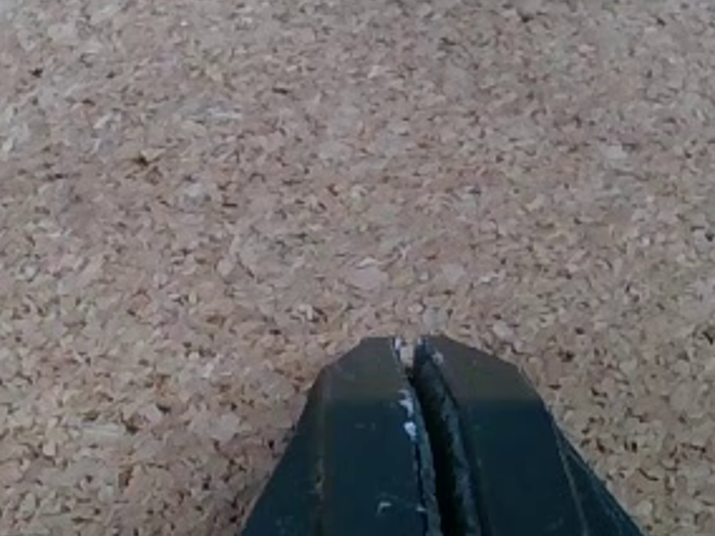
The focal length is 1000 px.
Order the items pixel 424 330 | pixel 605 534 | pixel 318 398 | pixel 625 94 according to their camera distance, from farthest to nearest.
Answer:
1. pixel 625 94
2. pixel 424 330
3. pixel 318 398
4. pixel 605 534

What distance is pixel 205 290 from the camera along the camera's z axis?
0.370 feet

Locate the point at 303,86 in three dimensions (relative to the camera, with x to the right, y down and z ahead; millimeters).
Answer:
(-8, -25, 134)

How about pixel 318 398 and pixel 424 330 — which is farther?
pixel 424 330

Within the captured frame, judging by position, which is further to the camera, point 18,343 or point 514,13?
point 514,13

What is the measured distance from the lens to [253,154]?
126 mm

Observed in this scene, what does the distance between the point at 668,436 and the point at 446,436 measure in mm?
34

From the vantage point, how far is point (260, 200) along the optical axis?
4.78 inches

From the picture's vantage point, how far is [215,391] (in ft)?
0.346

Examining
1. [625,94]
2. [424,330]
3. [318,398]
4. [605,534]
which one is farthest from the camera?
[625,94]

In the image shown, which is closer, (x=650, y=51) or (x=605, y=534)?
(x=605, y=534)

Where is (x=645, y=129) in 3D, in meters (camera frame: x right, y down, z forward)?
(0.038, -0.018, 0.133)

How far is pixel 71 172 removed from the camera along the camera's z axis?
0.122m

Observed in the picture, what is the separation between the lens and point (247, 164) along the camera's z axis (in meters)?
0.125

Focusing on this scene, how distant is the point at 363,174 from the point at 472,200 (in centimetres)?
1.4

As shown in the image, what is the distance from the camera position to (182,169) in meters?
0.124

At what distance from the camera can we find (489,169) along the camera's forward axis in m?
0.127

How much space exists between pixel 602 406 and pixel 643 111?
0.154 ft

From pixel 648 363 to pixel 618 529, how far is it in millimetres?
43

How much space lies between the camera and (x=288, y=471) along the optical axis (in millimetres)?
83

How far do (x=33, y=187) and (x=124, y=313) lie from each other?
2.3 cm

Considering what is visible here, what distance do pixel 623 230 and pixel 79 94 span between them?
0.072 metres

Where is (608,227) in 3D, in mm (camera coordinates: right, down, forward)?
(30, -5, 123)
